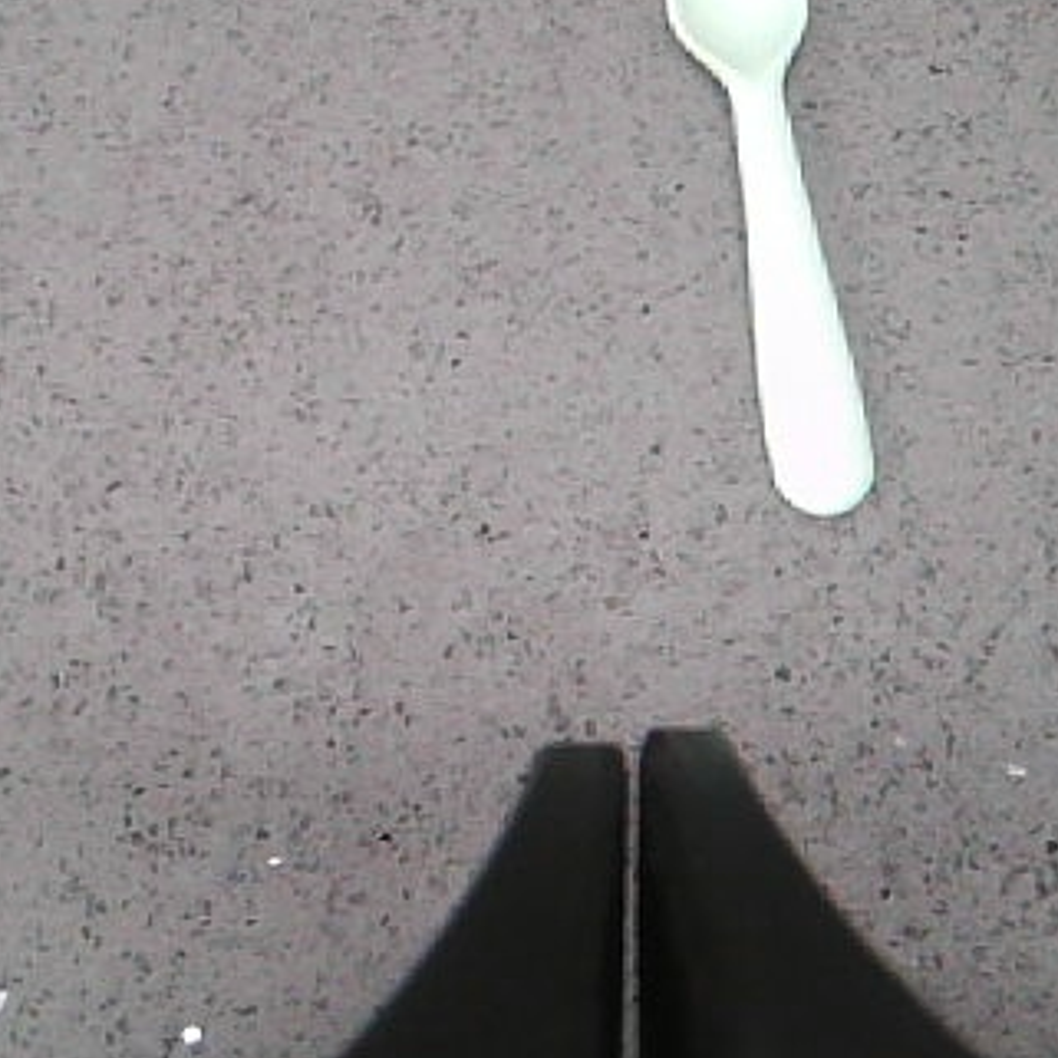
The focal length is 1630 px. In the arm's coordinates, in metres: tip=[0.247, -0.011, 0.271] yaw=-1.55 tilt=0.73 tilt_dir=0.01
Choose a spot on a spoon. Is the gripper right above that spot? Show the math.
Spoon: pixel (776, 179)
Spot straight below the gripper: (591, 958)
Error right in the image ≈ 0.039 m
Error up in the image ≈ 0.163 m
Image right, in the arm's axes = (cos(yaw), sin(yaw)) = (cos(-1.55), sin(-1.55)) = (0.021, -1.000)
Image up, in the arm's axes = (-sin(yaw), cos(yaw)) = (1.000, 0.021)
Move = error right × image right + error up × image up = 0.039 × (0.021, -1.000) + 0.163 × (1.000, 0.021) = (0.164, -0.036) m
New position = tip + move = (0.247, -0.011) + (0.164, -0.036) = (0.411, -0.047) m
Length of the move = √(0.164² + (-0.036)²) = 0.168 m
Lined up (within 0.02 m)? 0.168 ≥ 0.02, so no
